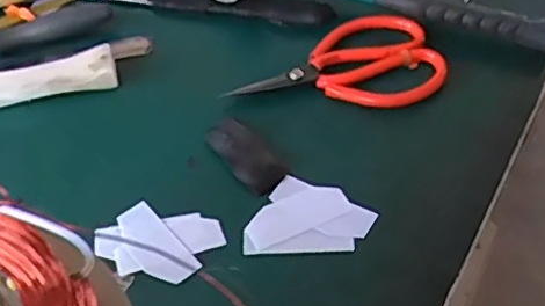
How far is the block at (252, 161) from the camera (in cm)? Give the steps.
Edges: (219, 122), (274, 188)
True size ≈ 6.1 cm
Size in pixels = √((274 − 219)² + (188 − 122)²) = 86 px
Focal length ≈ 690 px
Depth = focal length × true size ÷ size in pixels = 690 × 6.1 ÷ 86 = 48.9 cm
